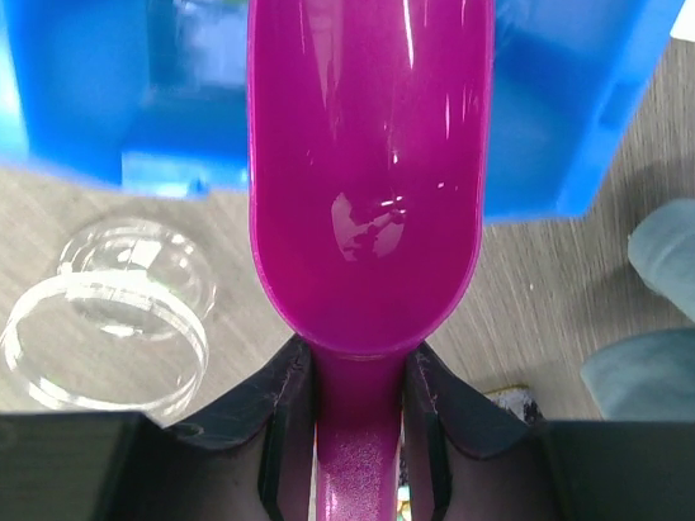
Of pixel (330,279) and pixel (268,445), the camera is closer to pixel (268,445).
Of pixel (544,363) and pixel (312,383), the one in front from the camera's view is pixel (312,383).
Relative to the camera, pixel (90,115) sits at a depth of 138 mm.
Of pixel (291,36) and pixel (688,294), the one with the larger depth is pixel (688,294).
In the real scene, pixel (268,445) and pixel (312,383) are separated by 50 mm, point to point.
